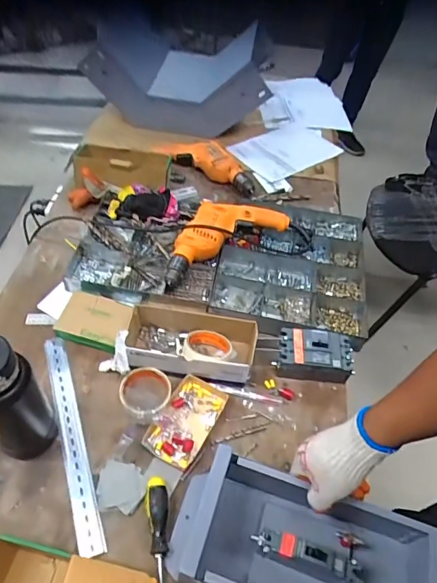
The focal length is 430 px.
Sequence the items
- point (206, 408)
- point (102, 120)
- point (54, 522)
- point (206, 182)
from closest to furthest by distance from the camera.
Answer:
point (54, 522) → point (206, 408) → point (206, 182) → point (102, 120)

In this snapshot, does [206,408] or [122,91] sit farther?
[122,91]

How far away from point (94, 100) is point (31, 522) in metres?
2.241

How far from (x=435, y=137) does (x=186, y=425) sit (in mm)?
1600

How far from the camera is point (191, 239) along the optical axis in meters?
0.865

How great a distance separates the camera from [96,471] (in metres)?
0.661

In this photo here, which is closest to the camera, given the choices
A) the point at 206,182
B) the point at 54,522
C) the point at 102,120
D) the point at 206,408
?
the point at 54,522

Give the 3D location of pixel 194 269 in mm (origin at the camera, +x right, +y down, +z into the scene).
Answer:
(-52, -47, 919)

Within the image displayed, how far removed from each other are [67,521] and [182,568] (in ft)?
0.599

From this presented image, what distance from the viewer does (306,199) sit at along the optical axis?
115.8 centimetres

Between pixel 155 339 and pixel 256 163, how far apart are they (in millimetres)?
667

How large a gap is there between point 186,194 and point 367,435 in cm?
77.7

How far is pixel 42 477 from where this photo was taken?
64.6 cm

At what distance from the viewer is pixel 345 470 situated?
1.698 feet

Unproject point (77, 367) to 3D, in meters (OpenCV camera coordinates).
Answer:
(-0.256, 0.138, 0.766)

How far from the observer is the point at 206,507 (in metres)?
0.578

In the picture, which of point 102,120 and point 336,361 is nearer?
point 336,361

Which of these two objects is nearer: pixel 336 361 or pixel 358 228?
pixel 336 361

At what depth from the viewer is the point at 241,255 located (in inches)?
38.10

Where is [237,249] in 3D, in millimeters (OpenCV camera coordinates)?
(41, -94, 958)

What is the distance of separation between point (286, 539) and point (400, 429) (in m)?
0.213

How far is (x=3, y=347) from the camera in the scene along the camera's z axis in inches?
20.24

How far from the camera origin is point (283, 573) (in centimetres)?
57.6
